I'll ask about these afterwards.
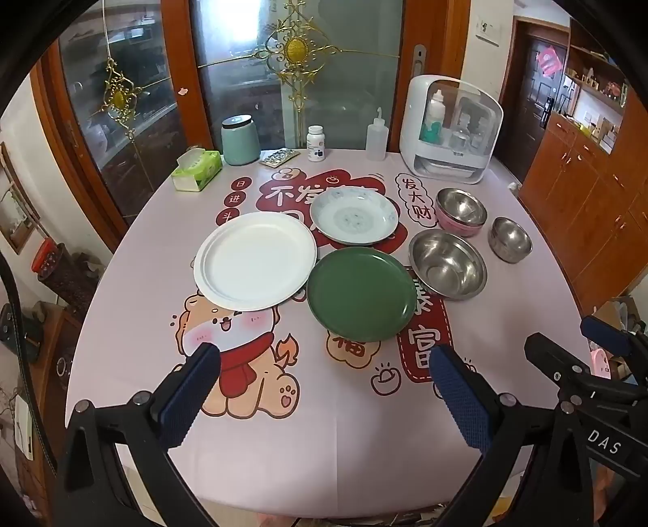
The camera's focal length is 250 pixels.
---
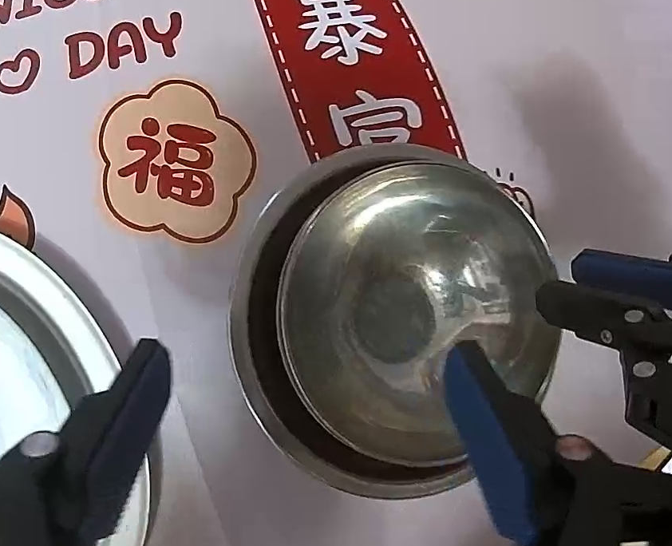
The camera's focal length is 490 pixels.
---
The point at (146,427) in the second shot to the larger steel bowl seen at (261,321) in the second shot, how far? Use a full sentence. A straight line from the point at (146,427) in the second shot to the larger steel bowl seen at (261,321) in the second shot would be 0.087 m long.
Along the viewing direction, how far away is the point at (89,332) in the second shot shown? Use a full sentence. The z-distance from the camera to the point at (89,332) in the second shot shown is 0.197 m.
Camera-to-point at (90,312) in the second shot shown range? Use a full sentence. The z-distance from the camera to the point at (90,312) in the second shot shown is 0.216 m.
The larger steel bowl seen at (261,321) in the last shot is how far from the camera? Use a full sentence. The camera sees the larger steel bowl seen at (261,321) in the last shot at a depth of 0.183 m.
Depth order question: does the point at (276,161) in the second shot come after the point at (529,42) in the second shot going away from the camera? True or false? false
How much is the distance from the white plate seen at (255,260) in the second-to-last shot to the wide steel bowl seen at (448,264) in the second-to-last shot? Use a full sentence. The direct distance between the white plate seen at (255,260) in the second-to-last shot and the wide steel bowl seen at (448,264) in the second-to-last shot works out to 0.369 m.
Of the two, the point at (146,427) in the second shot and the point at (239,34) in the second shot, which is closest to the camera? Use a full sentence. Comparing the point at (146,427) in the second shot and the point at (239,34) in the second shot, the smaller distance from the camera belongs to the point at (146,427) in the second shot.
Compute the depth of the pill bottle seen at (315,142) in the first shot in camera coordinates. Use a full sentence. The pill bottle seen at (315,142) in the first shot is at a depth of 0.618 m.
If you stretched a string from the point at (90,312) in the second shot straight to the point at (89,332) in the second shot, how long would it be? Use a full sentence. Taking depth into account, the point at (90,312) in the second shot and the point at (89,332) in the second shot are 0.023 m apart.
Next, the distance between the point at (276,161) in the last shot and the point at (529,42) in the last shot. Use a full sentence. In the real scene, the point at (276,161) in the last shot and the point at (529,42) in the last shot are separated by 0.217 m, point to point.
